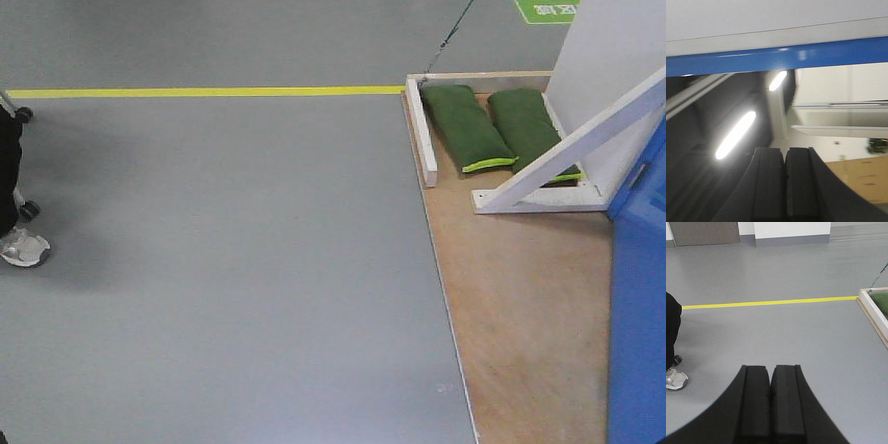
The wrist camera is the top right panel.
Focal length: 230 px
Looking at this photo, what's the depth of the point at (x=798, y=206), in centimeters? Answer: 7.9 cm, roughly.
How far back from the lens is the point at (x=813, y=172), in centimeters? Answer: 9.5 cm, roughly.
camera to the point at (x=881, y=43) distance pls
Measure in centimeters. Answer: About 41.8 cm.
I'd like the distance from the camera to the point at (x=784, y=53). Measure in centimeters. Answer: It's 45.8 cm away.
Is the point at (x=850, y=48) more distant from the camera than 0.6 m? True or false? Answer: false
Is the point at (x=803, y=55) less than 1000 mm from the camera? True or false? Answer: true
